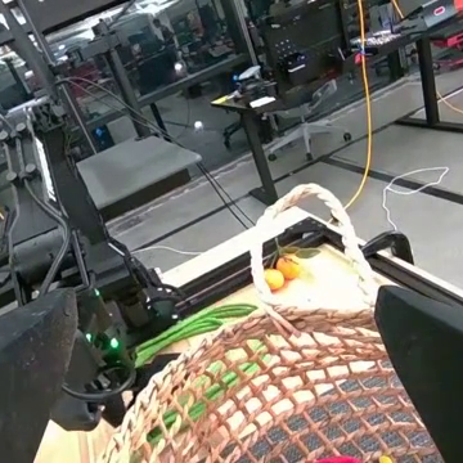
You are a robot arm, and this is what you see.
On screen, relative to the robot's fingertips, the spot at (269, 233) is higher.
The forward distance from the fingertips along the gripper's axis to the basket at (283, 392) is 0.235 meters.
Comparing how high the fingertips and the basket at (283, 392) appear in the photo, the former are higher.
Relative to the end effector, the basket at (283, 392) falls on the right.
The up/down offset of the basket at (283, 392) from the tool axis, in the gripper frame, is 0.239 meters down.
